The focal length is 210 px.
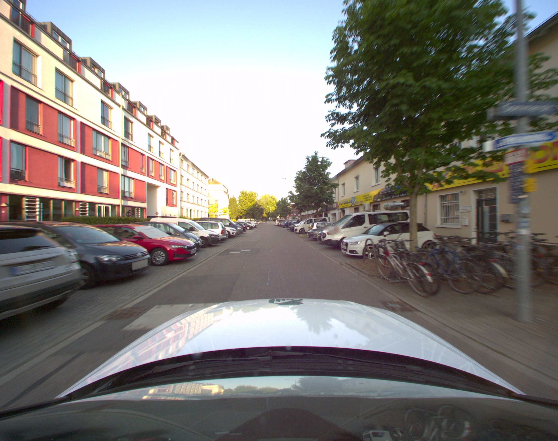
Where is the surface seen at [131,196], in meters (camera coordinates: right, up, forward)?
(-18.32, 2.77, 25.31)

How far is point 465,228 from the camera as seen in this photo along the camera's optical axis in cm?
1026

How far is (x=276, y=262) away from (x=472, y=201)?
32.2 feet

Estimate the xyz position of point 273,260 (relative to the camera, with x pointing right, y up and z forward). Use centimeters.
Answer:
(-37, -168, 867)

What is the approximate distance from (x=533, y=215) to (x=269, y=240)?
14.8 m

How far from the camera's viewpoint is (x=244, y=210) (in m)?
54.4

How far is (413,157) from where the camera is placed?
5.97 meters

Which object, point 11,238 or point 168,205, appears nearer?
point 11,238

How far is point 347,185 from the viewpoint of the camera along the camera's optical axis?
26.3m

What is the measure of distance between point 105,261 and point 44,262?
78.6 inches

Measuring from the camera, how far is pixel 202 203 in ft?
176

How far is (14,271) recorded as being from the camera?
286 cm

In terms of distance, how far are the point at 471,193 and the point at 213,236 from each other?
14.0m

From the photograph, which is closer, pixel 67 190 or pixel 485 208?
pixel 485 208

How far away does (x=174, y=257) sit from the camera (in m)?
7.58

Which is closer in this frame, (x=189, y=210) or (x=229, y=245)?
(x=229, y=245)

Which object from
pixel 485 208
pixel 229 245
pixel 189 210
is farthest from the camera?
pixel 189 210

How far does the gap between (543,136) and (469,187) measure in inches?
337

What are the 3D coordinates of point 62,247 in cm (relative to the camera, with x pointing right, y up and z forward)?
(-384, -50, 364)

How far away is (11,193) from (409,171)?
22.9 metres

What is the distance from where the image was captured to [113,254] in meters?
5.23

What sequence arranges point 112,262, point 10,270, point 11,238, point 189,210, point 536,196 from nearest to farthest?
point 10,270, point 11,238, point 112,262, point 536,196, point 189,210

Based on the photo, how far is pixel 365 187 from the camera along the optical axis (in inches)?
835
